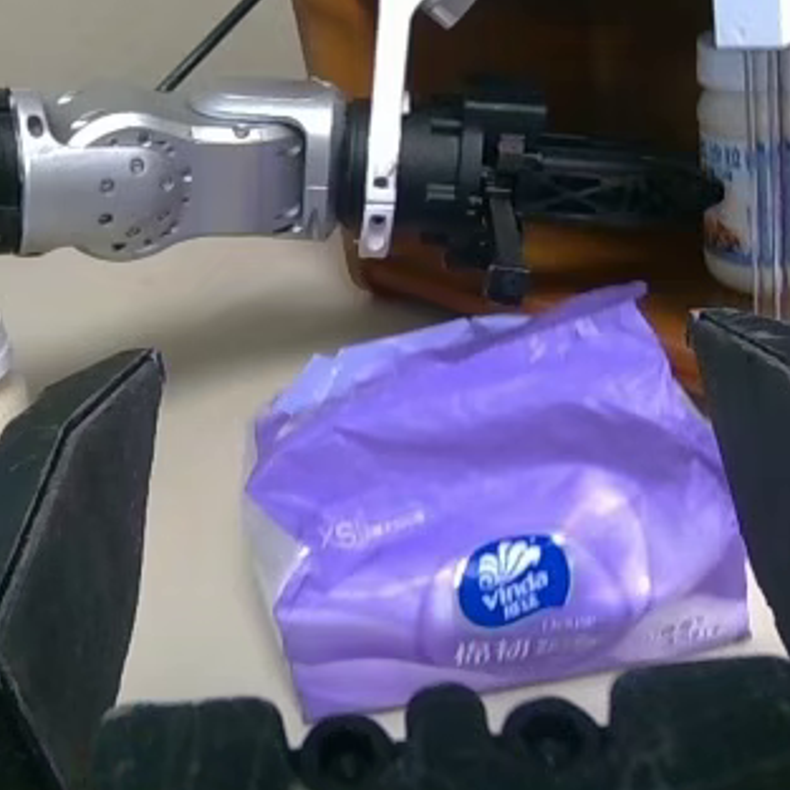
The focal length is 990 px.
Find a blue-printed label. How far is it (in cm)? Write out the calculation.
Location: (518, 576)
Endpoints: (456, 598), (566, 561)
Apparent size = sqrt((566 - 456)**2 + (598 - 561)**2) = 116 px
True size ~ 2.5 cm
Depth = focal length * true size / apparent size = 990 * 2.5 / 116 = 21.3 cm
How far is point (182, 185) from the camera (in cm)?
32.7
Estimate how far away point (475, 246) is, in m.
0.340
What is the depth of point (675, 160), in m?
0.325
